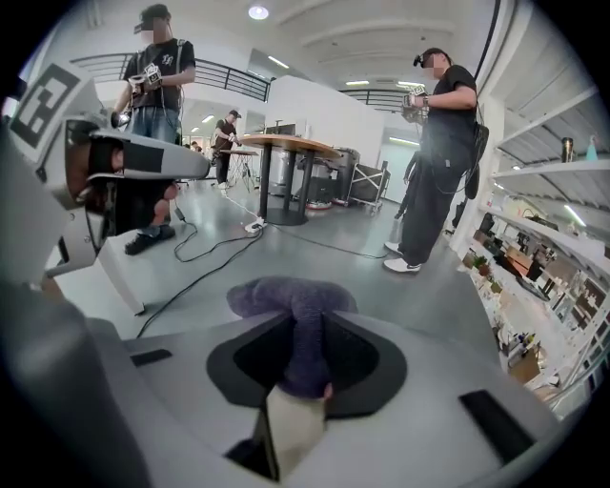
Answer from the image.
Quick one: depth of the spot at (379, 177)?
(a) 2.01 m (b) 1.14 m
a
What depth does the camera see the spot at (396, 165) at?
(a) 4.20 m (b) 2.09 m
a
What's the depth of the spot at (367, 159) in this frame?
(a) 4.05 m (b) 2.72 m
b
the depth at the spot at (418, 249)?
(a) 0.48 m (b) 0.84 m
b
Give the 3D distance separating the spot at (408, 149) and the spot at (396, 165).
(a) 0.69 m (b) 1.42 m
a
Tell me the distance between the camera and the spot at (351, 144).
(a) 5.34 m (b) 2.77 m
b
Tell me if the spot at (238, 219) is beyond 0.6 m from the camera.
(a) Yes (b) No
a
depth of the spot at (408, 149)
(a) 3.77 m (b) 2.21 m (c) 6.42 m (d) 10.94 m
a
